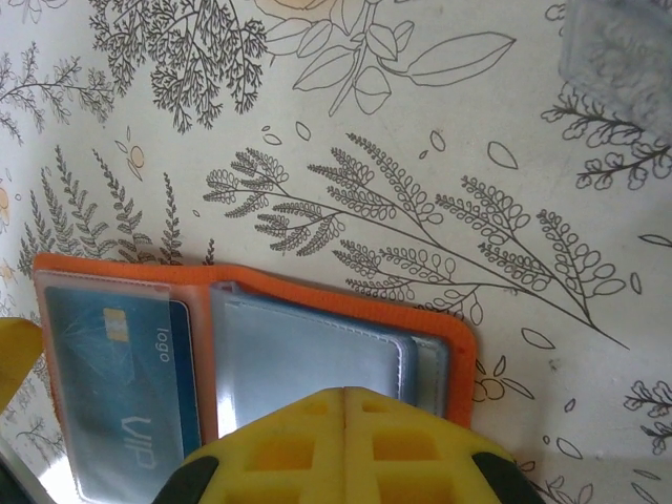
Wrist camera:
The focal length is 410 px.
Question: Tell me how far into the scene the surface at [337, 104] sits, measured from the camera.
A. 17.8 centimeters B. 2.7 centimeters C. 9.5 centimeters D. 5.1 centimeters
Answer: C.

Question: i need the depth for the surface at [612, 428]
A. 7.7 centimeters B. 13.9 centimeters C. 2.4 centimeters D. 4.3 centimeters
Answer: A.

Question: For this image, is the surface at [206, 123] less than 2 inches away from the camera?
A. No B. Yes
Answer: A.

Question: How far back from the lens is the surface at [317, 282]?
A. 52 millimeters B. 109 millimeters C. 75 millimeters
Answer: B.

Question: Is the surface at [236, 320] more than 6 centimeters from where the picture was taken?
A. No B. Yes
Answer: B.

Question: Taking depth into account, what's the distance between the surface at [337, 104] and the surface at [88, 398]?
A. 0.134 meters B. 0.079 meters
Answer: A.

